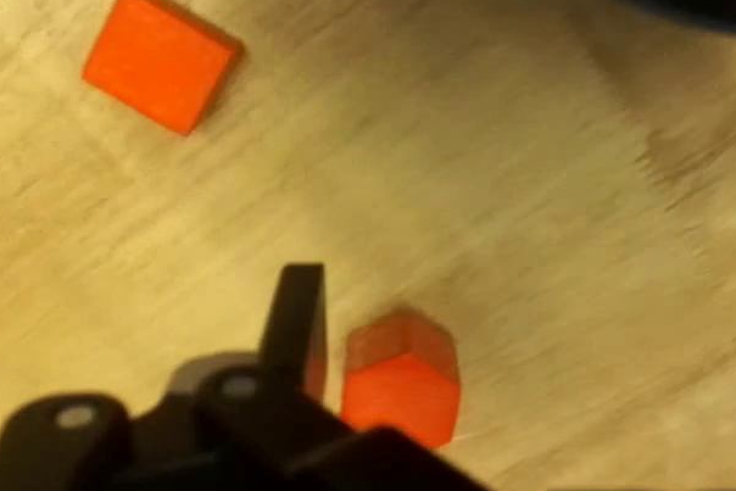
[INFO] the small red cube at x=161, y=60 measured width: 3.5 cm.
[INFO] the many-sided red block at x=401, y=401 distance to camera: 26.3 cm.
